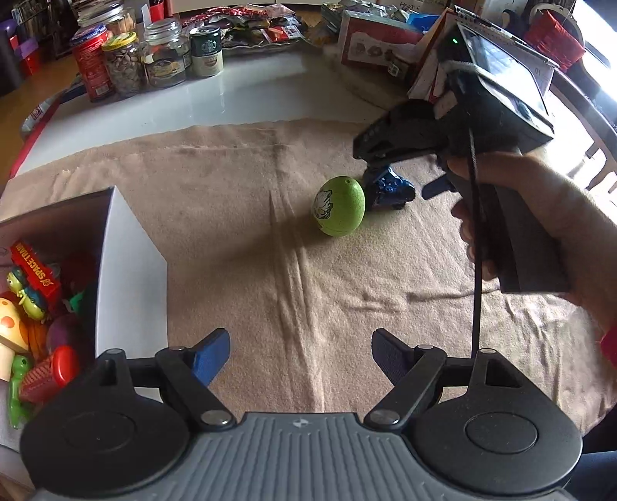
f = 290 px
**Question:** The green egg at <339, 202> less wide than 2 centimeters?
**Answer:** No.

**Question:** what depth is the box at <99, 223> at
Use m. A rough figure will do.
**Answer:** 0.18 meters.

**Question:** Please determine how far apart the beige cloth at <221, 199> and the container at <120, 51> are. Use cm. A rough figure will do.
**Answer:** 36 centimeters.

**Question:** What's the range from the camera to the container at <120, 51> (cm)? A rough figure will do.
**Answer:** 31 centimeters.

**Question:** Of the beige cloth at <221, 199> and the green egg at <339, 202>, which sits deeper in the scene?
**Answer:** The beige cloth.

